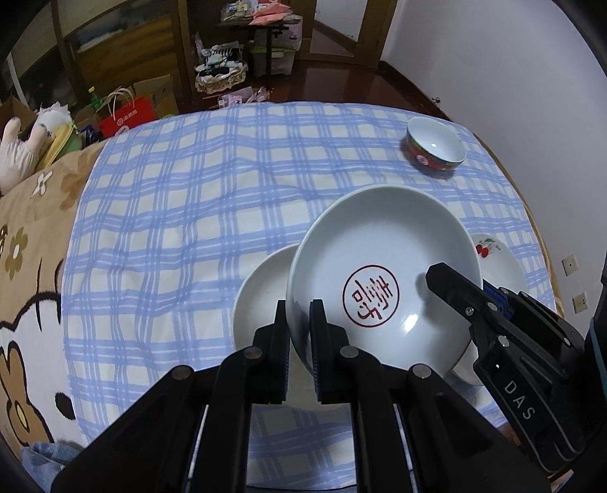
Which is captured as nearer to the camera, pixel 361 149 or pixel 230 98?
pixel 361 149

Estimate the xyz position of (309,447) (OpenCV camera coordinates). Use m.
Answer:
(0.008, 0.194, 0.165)

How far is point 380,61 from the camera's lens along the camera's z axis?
5.071ft

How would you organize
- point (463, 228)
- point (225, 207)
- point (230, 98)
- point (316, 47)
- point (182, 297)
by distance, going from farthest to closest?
point (316, 47) → point (230, 98) → point (225, 207) → point (182, 297) → point (463, 228)

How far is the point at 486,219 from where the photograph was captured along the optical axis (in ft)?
0.98

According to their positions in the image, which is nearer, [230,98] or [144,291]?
[144,291]

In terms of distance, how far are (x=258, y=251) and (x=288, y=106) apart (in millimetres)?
287

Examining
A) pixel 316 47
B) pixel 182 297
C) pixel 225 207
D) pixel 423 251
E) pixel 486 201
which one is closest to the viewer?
pixel 423 251

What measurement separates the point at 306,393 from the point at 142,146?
1.391 feet

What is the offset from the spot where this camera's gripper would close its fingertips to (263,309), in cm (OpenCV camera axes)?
(-2.9, 1.5, 5.1)

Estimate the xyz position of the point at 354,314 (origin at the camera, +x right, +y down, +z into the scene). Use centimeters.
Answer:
(3.5, 4.3, 14.4)

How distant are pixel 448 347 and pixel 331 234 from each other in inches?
4.03

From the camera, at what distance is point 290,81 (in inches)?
49.24

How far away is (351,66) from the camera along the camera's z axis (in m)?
1.55

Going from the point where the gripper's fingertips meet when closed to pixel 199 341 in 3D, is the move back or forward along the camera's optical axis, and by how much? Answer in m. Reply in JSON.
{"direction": "forward", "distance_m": 0.067}

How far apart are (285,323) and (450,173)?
0.39 meters

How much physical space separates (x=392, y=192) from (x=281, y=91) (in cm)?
133.3

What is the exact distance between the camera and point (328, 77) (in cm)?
135.7

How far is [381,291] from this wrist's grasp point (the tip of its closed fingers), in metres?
0.06

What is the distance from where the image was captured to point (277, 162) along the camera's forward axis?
30.8 centimetres

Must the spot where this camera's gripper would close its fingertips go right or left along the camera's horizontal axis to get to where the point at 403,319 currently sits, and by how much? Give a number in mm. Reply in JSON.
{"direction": "right", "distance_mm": 70}

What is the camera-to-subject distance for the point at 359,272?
14.6cm

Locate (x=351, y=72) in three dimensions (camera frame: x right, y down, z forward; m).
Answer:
(0.417, -1.425, 1.482)

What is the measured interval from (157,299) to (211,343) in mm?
78

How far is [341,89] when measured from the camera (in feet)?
4.23

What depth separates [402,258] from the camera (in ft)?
0.47

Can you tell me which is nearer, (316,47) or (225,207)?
(225,207)
